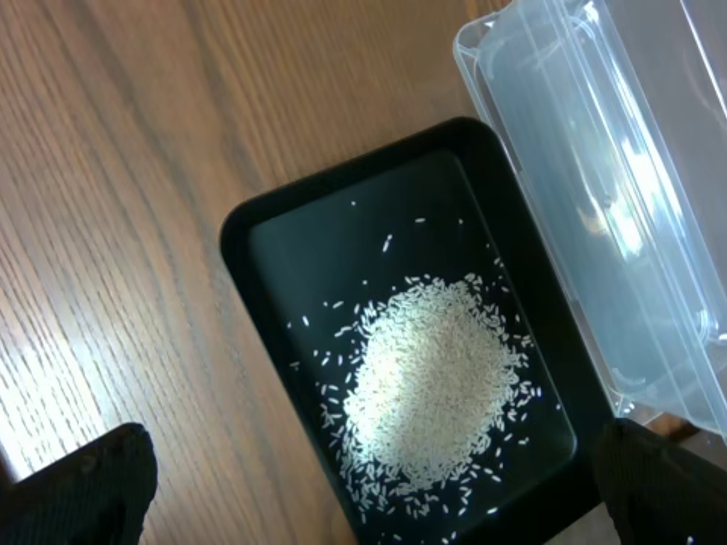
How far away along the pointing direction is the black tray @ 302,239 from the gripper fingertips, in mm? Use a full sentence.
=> The black tray @ 302,239 lies ahead of the gripper tips, along the gripper axis, by 218 millimetres.
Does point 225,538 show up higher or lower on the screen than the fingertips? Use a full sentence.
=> In the picture, point 225,538 appears lower than the fingertips.
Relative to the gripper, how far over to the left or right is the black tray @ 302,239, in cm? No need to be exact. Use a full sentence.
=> Lining my fingers up with the black tray @ 302,239 takes a sideways move of 4 centimetres left.
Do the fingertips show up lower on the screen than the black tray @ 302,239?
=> Yes.
